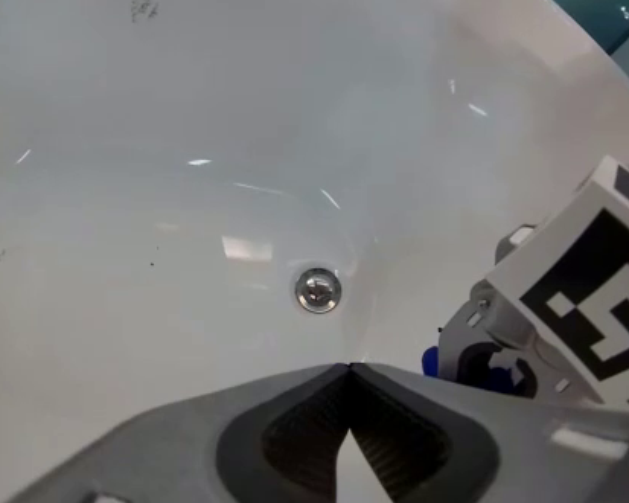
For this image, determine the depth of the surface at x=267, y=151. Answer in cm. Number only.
30.5
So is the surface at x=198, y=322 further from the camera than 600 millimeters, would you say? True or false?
false
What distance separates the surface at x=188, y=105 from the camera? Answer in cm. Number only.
26.3
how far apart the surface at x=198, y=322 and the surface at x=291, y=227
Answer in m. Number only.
0.187
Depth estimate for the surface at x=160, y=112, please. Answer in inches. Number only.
10.4
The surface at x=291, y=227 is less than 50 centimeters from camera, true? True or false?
true
